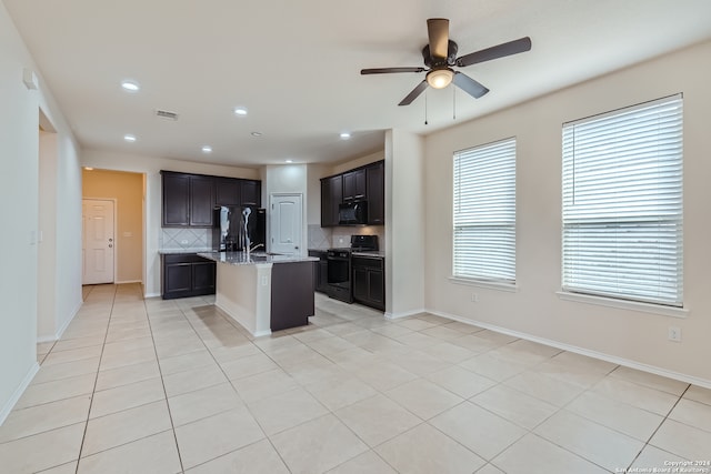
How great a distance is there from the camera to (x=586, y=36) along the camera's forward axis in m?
2.45

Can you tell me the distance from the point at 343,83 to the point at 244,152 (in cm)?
334

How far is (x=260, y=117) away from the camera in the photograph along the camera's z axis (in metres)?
4.17

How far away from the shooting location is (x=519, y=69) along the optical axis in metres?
2.95

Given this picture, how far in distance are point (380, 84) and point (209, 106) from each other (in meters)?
2.05

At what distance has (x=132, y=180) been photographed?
8.02 metres

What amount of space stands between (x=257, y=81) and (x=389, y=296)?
125 inches

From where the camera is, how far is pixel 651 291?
2.87 meters

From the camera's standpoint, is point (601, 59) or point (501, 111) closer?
point (601, 59)

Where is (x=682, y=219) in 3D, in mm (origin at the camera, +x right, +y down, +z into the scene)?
(2720, -148, 2689)

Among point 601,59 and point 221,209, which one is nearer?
point 601,59

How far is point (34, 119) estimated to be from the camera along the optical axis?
2793 mm

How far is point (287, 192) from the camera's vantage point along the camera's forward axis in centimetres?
699

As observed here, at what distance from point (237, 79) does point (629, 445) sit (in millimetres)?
4089

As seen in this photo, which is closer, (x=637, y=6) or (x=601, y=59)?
(x=637, y=6)

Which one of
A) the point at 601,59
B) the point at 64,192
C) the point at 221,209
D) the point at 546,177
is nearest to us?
the point at 601,59

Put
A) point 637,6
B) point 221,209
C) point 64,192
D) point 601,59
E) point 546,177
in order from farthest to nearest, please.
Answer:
point 221,209 → point 64,192 → point 546,177 → point 601,59 → point 637,6

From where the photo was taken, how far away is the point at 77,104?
12.2 ft

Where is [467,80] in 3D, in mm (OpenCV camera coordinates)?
(897, -1259, 2600)

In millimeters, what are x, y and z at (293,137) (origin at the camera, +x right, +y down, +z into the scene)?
(-960, -1557, 5039)

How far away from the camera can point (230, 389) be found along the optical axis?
2553mm

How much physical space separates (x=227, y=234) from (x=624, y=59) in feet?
21.2

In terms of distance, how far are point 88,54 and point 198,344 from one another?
9.49ft
